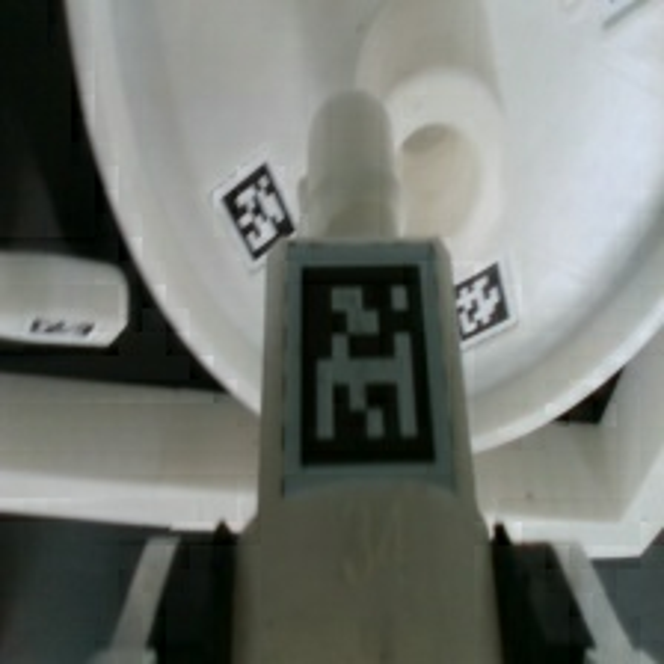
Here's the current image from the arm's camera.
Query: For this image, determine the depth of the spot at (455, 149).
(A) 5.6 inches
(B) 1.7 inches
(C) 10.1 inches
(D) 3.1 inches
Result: (A) 5.6 inches
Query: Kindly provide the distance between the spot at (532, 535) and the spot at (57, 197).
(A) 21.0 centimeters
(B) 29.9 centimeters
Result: (A) 21.0 centimeters
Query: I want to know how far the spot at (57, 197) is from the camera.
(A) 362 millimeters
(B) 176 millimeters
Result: (B) 176 millimeters
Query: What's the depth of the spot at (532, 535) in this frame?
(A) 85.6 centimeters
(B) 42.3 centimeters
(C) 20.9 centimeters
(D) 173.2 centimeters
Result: (C) 20.9 centimeters
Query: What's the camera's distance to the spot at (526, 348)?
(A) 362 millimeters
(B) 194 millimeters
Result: (B) 194 millimeters
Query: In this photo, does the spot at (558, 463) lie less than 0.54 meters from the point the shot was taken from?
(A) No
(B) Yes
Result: (B) Yes
